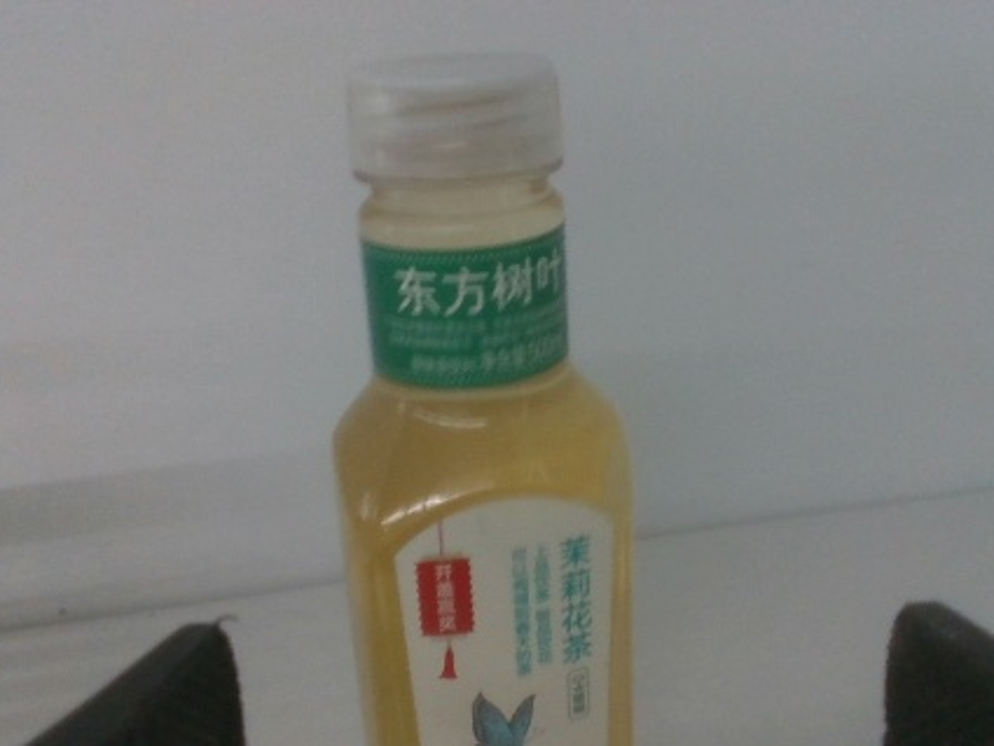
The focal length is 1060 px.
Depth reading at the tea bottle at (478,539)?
Maybe 20.8 cm.
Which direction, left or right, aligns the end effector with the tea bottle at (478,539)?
Left for the tea bottle at (478,539).
